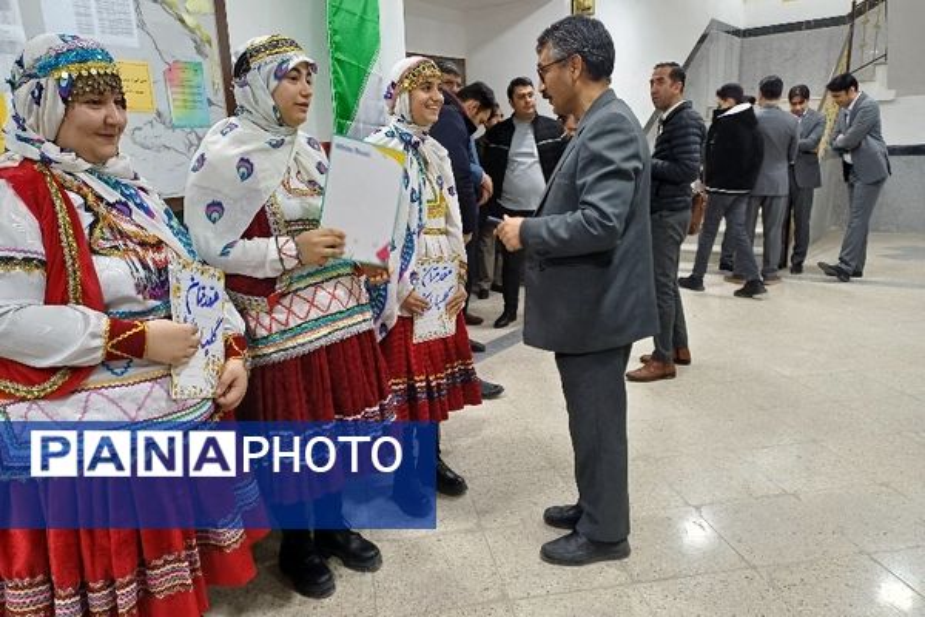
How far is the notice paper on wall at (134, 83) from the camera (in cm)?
210.0
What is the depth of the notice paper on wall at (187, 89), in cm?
225.8
